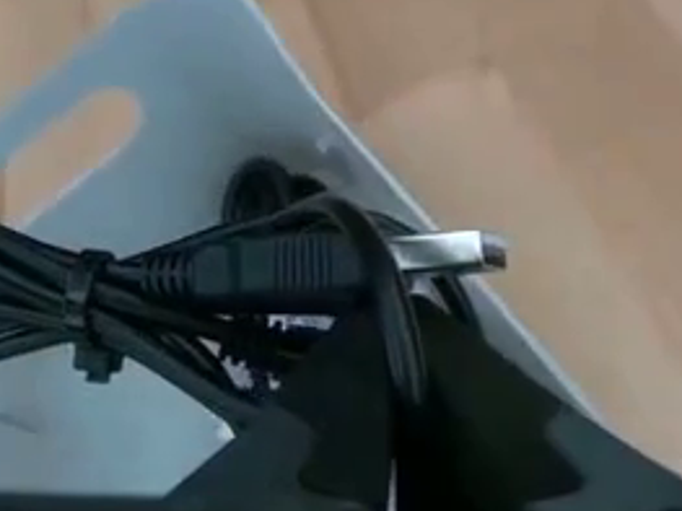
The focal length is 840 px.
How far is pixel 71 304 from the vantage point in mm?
121

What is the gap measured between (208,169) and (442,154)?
0.07 meters

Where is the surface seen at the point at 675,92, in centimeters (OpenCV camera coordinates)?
(9.1, -4.5, 22.8)

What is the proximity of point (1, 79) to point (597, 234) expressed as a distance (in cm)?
28.3

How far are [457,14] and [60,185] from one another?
16.7 centimetres

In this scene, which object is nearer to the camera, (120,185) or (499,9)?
(120,185)

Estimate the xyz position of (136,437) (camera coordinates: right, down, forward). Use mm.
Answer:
(-58, 51, 239)

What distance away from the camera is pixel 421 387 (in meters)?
0.08

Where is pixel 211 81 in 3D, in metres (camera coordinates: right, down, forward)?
(-0.035, -0.047, 0.224)

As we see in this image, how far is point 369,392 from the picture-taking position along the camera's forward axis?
0.253 ft

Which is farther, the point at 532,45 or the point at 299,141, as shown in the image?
the point at 532,45

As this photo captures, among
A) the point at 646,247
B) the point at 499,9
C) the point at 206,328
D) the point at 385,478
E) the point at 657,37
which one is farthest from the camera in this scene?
the point at 499,9

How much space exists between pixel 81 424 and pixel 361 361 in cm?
17.9

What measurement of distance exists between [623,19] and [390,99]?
7.4 cm

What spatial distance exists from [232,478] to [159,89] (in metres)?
0.18

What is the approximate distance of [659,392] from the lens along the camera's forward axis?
198mm

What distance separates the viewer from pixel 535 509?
0.191ft

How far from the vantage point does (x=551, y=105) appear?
243 mm

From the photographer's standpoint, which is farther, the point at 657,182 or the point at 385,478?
the point at 657,182

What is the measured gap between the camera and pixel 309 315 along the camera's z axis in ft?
0.37

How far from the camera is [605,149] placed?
22.9 cm

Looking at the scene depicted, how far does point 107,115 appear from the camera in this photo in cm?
33.1

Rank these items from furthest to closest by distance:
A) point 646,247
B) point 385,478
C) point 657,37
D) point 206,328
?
point 657,37 > point 646,247 > point 206,328 > point 385,478
